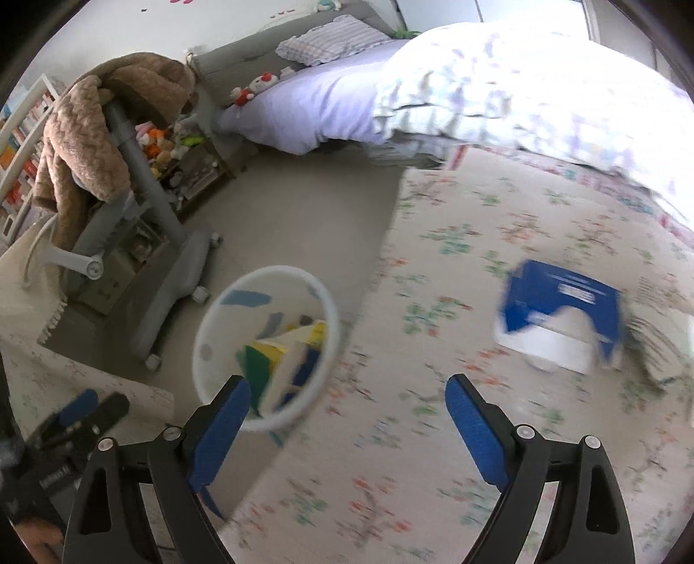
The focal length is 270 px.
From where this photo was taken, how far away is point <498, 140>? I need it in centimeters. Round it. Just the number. 28
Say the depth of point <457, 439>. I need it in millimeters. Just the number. 152
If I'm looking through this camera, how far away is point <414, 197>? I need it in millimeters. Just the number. 277
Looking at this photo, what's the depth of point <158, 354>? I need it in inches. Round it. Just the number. 31
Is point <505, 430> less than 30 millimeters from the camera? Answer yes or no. no
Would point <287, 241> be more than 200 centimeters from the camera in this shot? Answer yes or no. no
